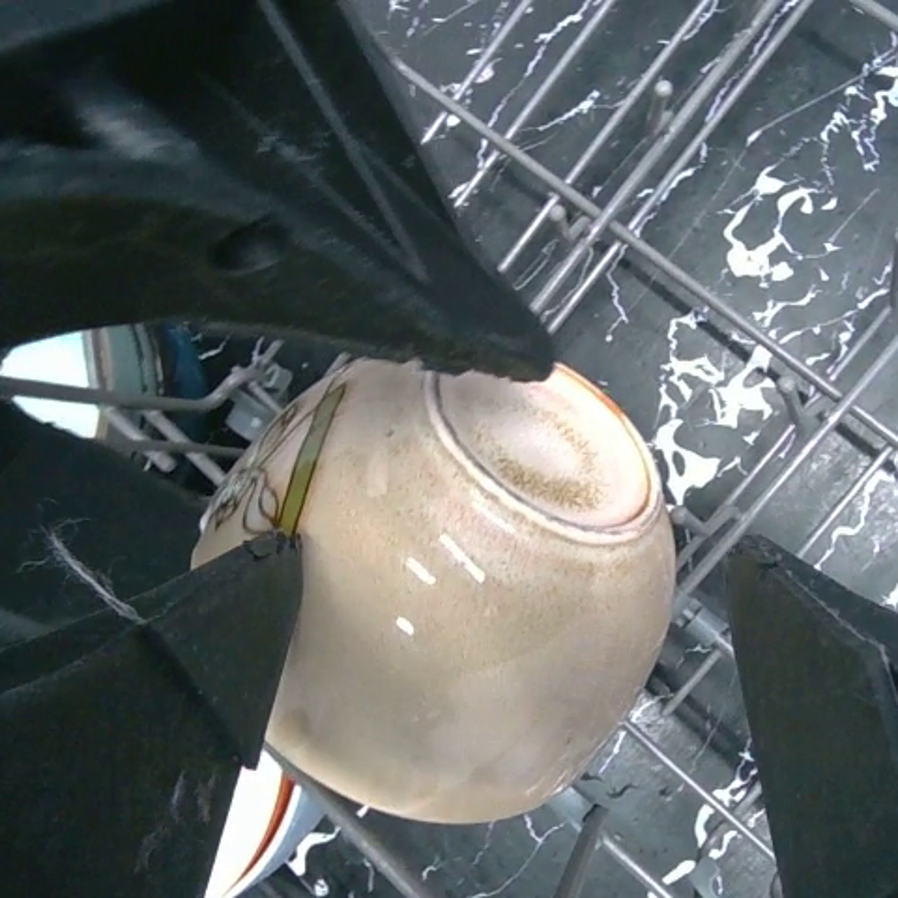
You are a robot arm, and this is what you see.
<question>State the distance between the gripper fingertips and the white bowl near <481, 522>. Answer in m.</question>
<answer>0.008</answer>
